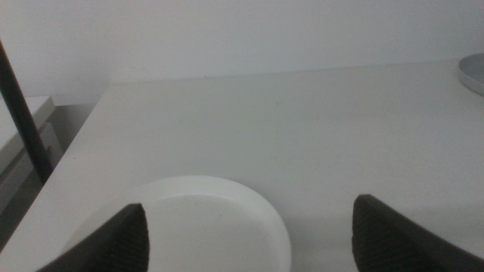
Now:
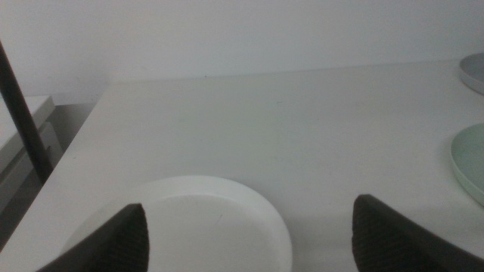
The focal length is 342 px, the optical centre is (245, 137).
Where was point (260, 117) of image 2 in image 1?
[260, 117]
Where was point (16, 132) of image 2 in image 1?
[16, 133]
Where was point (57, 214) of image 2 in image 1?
[57, 215]
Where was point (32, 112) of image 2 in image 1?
[33, 113]
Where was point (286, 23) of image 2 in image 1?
[286, 23]
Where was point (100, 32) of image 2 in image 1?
[100, 32]
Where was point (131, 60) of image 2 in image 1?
[131, 61]
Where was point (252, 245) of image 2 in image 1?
[252, 245]
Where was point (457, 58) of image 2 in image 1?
[457, 59]
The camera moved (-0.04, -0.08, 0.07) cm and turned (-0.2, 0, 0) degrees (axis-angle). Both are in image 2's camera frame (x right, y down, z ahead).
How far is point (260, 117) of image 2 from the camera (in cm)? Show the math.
Match in image 1: (260, 117)
Lens distortion: small
Without the rotation = (260, 117) rotated by (0.2, 0, 0) degrees = (260, 116)
Shift in y = 116 - 117 = -1 px, too small to triangulate
Depth by eye ~ 48.4 cm
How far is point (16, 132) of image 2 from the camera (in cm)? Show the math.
Match in image 1: (16, 133)
Lens distortion: small
Without the rotation = (16, 133) rotated by (0.2, 0, 0) degrees = (16, 132)
Shift in x = 16 - 16 = 0 px, too small to triangulate
Depth by eye ~ 47.7 cm
